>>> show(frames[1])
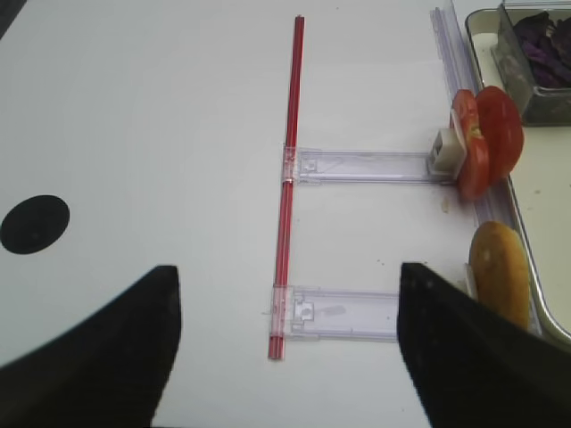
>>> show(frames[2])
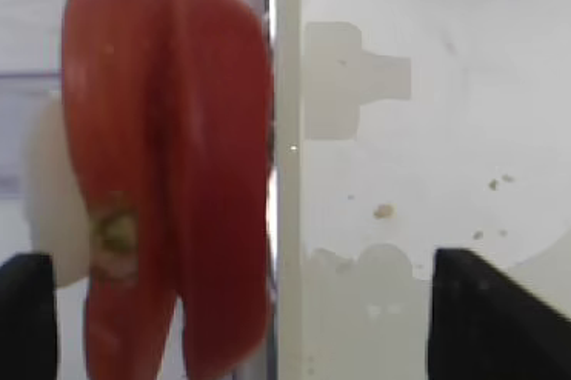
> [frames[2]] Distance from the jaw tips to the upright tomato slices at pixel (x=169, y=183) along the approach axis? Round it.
1 inch in the pointing direction.
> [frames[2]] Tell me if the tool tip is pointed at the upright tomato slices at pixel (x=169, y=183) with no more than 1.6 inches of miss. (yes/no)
Yes.
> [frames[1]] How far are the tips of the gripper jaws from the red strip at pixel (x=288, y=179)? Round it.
Distance is 11 inches.
